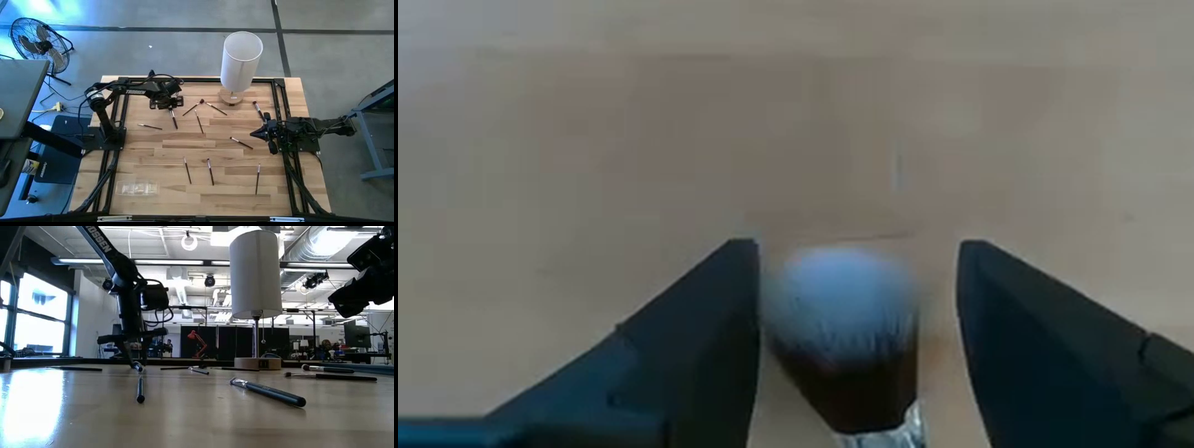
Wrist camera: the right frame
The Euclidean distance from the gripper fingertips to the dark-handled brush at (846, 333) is 0.01 meters.
